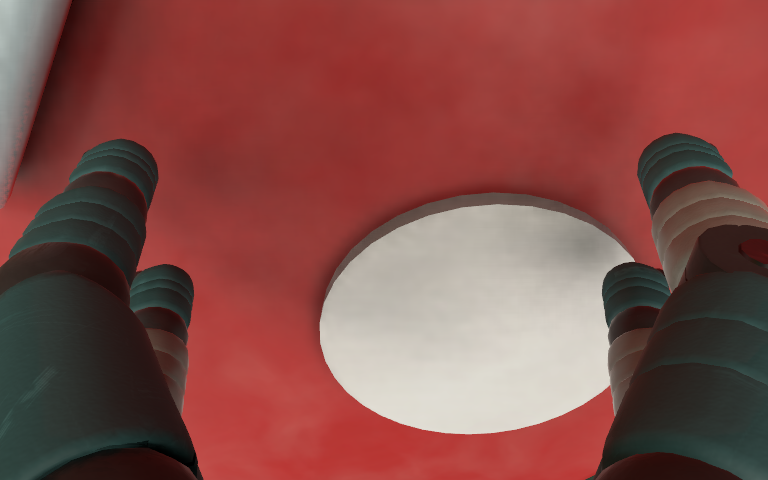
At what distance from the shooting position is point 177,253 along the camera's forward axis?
168mm

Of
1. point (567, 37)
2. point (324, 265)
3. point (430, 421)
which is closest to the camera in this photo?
point (567, 37)

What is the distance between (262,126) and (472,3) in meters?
0.066

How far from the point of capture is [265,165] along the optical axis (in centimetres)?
14.7

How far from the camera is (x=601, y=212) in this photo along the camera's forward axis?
155 mm

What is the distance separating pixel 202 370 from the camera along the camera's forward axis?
0.204 m

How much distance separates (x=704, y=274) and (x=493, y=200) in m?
0.082

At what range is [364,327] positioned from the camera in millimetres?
172

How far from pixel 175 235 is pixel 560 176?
0.126 m

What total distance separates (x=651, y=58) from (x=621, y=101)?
0.012 metres

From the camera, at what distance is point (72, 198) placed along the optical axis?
0.289ft

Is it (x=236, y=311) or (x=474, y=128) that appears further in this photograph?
(x=236, y=311)

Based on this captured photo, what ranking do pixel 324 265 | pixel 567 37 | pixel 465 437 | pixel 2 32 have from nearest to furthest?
pixel 2 32 → pixel 567 37 → pixel 324 265 → pixel 465 437

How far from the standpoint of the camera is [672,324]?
0.062 metres

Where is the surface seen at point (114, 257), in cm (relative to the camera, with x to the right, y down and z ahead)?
(-4.5, 0.3, 8.1)

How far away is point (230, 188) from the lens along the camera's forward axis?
0.152m

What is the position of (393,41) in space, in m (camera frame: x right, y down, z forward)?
(0.002, -0.052, 0.125)

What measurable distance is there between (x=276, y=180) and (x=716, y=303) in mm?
120

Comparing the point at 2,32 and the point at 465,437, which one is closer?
the point at 2,32

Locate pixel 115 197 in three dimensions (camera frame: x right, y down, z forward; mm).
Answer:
(-51, -8, 92)

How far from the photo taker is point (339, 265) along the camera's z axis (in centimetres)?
16.9

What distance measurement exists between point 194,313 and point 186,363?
74mm
